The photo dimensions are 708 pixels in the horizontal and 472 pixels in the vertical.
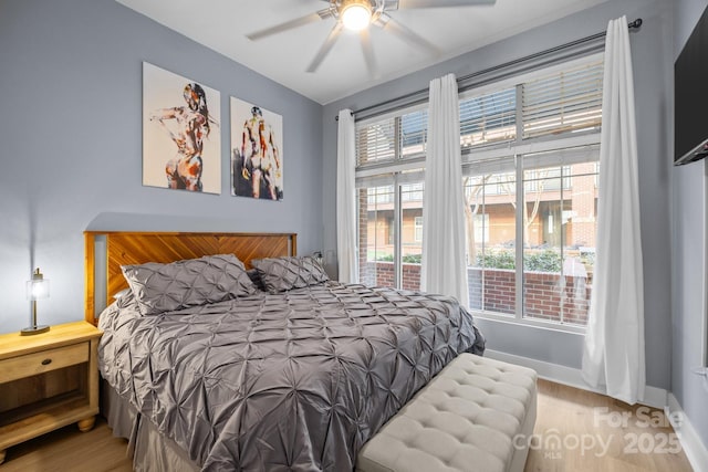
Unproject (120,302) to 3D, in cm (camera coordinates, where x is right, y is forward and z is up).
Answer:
(-159, 216, -45)

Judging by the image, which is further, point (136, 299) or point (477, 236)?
point (477, 236)

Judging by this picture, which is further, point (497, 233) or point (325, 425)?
point (497, 233)

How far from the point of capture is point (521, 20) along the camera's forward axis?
107 inches

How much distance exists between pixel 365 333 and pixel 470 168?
86.8 inches

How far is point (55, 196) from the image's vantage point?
2166 millimetres

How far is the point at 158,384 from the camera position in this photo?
1426 millimetres

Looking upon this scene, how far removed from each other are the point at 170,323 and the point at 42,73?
1.91m

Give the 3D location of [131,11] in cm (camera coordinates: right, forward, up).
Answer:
(-176, 252, 177)

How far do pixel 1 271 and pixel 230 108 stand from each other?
216cm

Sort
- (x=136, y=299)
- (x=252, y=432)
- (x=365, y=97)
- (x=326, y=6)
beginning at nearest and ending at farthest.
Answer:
(x=252, y=432) → (x=136, y=299) → (x=326, y=6) → (x=365, y=97)

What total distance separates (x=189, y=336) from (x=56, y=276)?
1.36 meters

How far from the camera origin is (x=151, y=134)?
2.62 m

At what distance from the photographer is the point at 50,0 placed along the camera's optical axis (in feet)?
7.04

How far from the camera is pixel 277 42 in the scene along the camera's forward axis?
9.71 ft

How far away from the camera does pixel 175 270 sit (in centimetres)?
230

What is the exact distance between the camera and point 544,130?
2.76 m

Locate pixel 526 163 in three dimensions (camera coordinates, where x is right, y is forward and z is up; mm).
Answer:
(1538, 2855, 653)

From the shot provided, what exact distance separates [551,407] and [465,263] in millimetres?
1267

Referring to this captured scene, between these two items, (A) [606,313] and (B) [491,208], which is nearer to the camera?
(A) [606,313]

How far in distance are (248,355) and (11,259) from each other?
1891 millimetres

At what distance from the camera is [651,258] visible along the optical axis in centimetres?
228

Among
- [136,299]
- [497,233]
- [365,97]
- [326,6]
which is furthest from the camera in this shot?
[365,97]
